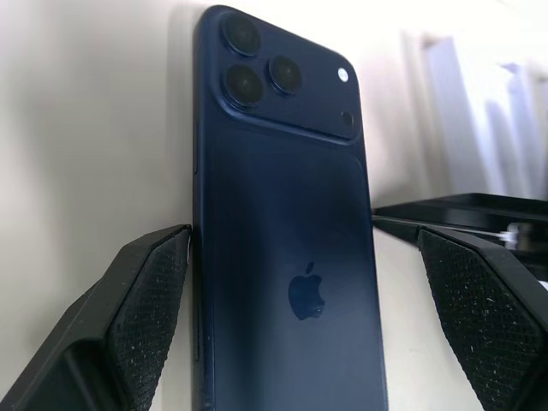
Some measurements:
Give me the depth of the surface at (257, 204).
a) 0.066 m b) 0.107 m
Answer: b)
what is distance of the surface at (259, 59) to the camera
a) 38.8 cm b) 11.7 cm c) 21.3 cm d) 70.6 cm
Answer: b)
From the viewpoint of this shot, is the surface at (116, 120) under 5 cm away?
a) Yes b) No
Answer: b)
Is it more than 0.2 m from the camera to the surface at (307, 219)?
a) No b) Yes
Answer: a)
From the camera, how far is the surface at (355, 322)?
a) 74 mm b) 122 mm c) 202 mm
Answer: b)
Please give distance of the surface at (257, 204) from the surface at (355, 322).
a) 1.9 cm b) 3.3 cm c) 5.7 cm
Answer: c)
